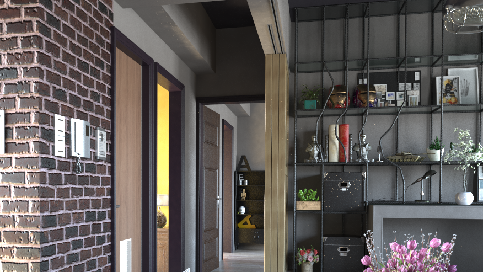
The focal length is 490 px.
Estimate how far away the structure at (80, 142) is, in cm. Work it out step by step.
Endpoints: (80, 119), (80, 173)
True size ≈ 37.4 cm
Size in pixels = 173 − 119 = 54 px
Distance from the camera = focal length × true size ÷ size in pixels = 490 × 37.4 ÷ 54 = 339.4 cm
